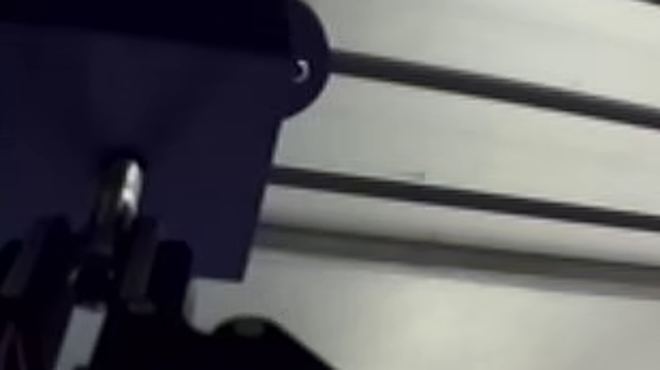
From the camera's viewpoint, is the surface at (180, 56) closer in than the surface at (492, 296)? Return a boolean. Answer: true
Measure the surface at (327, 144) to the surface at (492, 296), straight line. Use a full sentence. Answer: Measured point to point, the surface at (327, 144) and the surface at (492, 296) are 10.2 cm apart.
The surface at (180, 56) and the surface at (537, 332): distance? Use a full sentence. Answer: Between the surface at (180, 56) and the surface at (537, 332), the distance is 23.2 cm.
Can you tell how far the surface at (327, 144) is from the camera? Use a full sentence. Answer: Looking through the camera, the surface at (327, 144) is about 29.3 cm away.
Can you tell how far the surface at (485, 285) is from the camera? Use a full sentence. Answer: The surface at (485, 285) appears at a camera distance of 33.2 cm.
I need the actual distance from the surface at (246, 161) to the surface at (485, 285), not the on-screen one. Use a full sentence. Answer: The surface at (485, 285) lies at a distance from the surface at (246, 161) of about 16.0 cm.
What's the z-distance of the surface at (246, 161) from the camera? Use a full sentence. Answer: Relative to the camera, the surface at (246, 161) sits at a depth of 20.6 cm.
